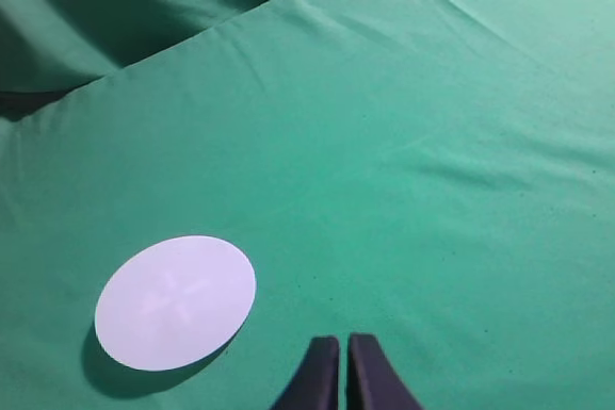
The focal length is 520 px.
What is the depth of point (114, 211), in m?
0.49
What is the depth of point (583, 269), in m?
0.33
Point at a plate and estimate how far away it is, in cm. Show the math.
Position in the image: (174, 304)
Edge pixels: (99, 341), (250, 265)
Apparent size = √((250 − 99)² + (341 − 265)²) = 169 px
Real size ≈ 11.7 cm
Distance = focal length × real size ÷ apparent size = 520 × 11.7 ÷ 169 = 36.0 cm
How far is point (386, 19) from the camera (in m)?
0.58
